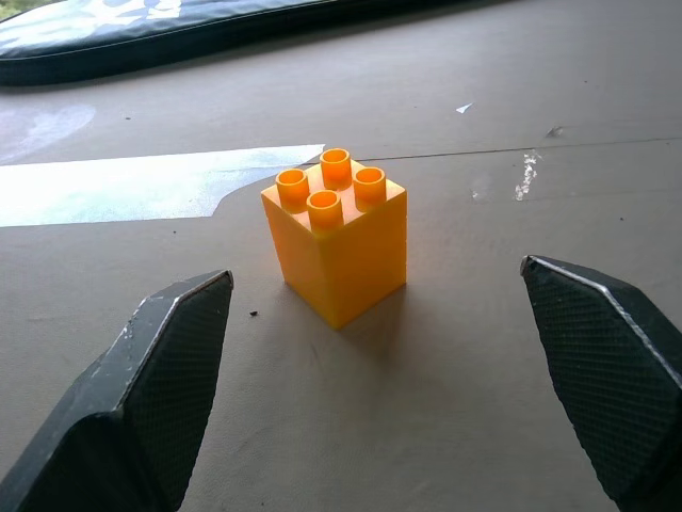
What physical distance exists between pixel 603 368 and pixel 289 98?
11.25 inches

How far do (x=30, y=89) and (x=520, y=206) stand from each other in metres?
0.442

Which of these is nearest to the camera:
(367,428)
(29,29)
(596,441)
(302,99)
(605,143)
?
(596,441)

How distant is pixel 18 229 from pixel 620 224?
297mm

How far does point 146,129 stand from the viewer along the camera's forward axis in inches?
11.77

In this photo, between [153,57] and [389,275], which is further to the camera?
[153,57]

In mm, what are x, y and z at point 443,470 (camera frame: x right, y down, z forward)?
(28, 58, 113)

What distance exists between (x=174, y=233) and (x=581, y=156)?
21.1 centimetres

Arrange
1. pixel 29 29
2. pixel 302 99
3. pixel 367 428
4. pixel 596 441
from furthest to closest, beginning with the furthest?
pixel 29 29 → pixel 302 99 → pixel 367 428 → pixel 596 441

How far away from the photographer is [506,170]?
21.2 cm

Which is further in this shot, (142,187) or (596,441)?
(142,187)

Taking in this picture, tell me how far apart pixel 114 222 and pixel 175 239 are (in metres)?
0.044

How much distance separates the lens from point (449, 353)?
0.460 ft

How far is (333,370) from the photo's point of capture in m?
0.143

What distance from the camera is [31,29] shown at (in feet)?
1.374

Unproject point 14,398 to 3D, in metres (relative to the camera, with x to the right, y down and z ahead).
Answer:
(-0.118, 0.051, 0.149)

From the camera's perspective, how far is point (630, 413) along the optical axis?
0.065m

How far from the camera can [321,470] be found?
119 millimetres

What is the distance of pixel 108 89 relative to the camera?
1.193ft

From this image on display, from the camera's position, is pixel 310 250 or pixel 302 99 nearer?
pixel 310 250

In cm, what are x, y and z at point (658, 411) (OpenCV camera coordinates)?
(4.6, 2.2, 6.0)

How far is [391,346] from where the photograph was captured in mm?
147

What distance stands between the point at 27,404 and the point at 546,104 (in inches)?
11.96
